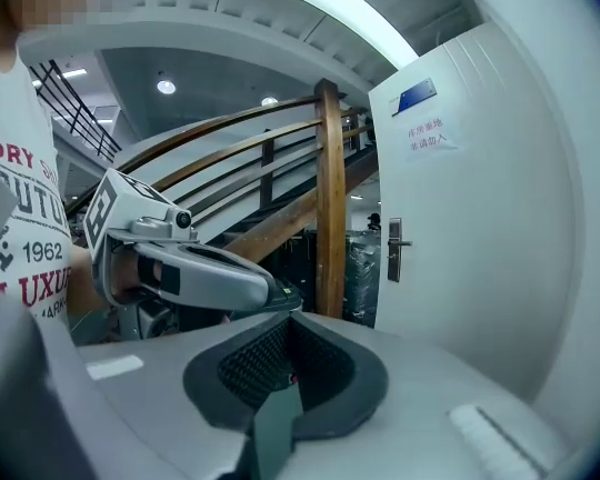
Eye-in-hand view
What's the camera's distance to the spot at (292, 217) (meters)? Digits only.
1.167

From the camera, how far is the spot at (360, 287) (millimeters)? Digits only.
1577

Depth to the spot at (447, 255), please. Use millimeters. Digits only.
609

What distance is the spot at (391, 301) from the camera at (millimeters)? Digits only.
874

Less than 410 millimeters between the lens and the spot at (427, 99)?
no

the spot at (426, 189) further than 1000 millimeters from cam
no

